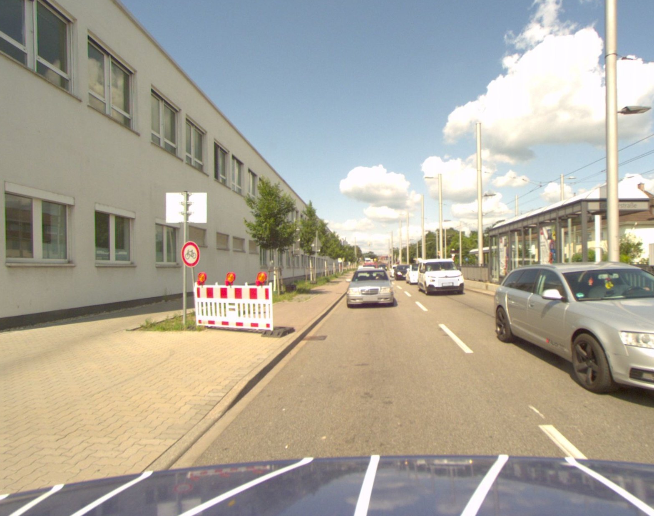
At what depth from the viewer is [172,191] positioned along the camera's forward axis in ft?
55.1

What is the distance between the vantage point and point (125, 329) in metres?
10.1

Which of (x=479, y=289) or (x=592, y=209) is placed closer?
(x=592, y=209)

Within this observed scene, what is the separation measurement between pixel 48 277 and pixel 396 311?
32.3 feet

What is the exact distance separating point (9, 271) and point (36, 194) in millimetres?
2007

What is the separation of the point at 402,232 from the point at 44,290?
58312 millimetres

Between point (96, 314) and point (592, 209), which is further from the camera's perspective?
point (96, 314)

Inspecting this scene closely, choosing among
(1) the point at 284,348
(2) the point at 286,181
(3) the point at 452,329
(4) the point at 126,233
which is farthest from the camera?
(2) the point at 286,181

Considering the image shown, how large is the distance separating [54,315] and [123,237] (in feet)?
13.2

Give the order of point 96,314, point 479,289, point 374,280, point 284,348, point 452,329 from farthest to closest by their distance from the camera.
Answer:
point 479,289
point 374,280
point 96,314
point 452,329
point 284,348

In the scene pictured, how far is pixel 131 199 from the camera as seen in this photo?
1401 centimetres

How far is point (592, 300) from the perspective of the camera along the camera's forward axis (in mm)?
5633

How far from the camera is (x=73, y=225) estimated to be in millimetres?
11426

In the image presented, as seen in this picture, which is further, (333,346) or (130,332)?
(130,332)

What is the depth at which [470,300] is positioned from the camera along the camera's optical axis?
1534cm

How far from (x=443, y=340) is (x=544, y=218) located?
6731 millimetres

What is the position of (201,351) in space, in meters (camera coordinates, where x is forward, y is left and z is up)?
(7.37, 2.24, -1.75)

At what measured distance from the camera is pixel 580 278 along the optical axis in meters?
5.46

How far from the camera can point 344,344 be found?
8162mm

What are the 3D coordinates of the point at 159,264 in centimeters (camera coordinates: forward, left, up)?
(1598, 641, -27)

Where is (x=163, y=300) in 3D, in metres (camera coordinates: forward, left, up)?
(15.75, 6.18, -1.70)

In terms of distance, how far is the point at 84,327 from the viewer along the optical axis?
1057 centimetres

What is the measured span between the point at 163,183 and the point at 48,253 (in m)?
5.98
